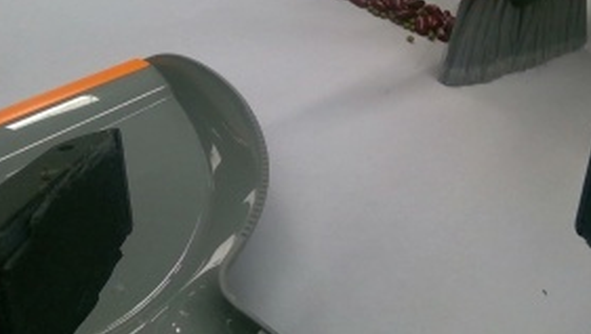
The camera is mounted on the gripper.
In this picture, how far from the camera is point (434, 280)? A rough figure will do. 184 millimetres
the depth at point (369, 236)? A rough figure will do. 196 millimetres
Give a pixel on the bristles, and its distance along the optical axis in millimetres. Write "unknown" for anything that's not in the picture. (514, 38), 292 millimetres
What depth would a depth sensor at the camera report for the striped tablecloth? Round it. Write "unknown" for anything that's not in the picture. unknown
